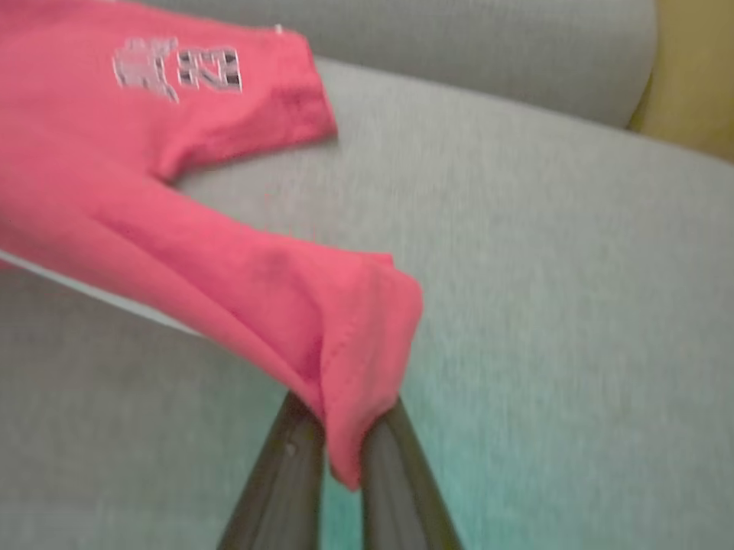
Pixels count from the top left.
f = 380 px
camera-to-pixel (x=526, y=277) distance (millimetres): 161
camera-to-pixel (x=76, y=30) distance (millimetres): 200
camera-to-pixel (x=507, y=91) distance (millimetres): 387
